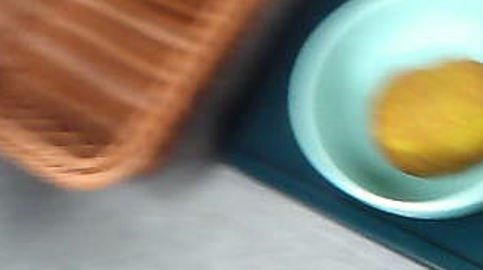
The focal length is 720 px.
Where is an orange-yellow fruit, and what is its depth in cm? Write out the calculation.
Location: (446, 114)
Endpoints: (431, 67), (457, 169)
Size in the image = sqrt((457 - 431)^2 + (169 - 67)^2) = 105 px
True size: about 5.2 cm
Depth = focal length * true size / size in the image = 720 * 5.2 / 105 = 35.7 cm
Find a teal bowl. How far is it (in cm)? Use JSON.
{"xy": [414, 24], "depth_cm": 38.0}
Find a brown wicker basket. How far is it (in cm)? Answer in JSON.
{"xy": [60, 45], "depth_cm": 48.2}
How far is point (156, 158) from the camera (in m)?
0.421
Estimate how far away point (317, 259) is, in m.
0.387
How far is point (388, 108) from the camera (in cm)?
36.0
